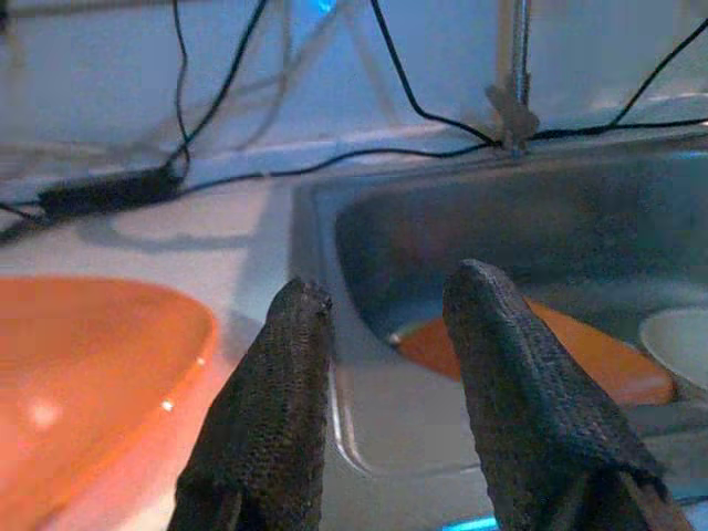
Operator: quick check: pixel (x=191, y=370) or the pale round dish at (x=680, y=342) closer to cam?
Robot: pixel (x=191, y=370)
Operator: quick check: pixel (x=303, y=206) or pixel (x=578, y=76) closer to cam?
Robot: pixel (x=303, y=206)
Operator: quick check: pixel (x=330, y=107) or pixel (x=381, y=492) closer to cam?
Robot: pixel (x=381, y=492)
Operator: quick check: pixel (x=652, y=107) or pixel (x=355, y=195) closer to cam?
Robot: pixel (x=355, y=195)
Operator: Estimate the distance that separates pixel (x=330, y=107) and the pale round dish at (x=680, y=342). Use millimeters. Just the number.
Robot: 426
